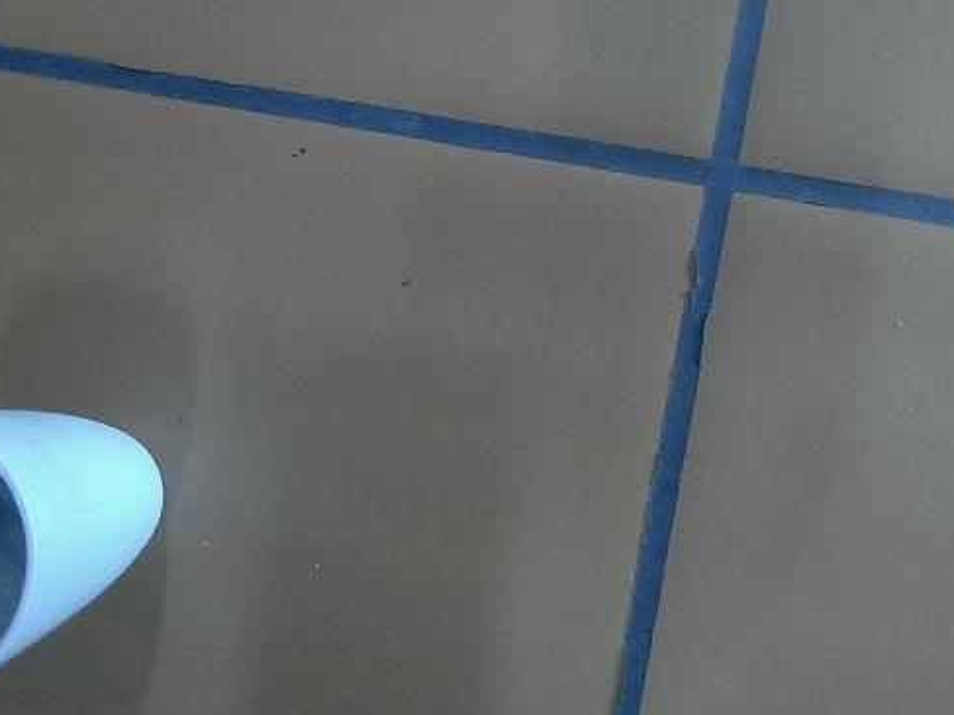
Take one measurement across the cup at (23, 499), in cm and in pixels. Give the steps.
Real size ≈ 7.0 cm
Opposite edges: (23, 412), (23, 649)
Size in the image = 649 - 412 = 237 px
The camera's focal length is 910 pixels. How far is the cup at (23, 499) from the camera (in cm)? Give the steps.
Depth = focal length × real size / size in the image = 910 × 7.0 / 237 = 26.9 cm
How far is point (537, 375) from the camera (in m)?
0.34
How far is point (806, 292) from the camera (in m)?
0.34
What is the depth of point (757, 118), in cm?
33.9
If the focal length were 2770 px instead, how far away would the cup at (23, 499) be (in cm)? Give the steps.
Depth = focal length × real size / size in the image = 2770 × 7.0 / 237 = 81.8 cm
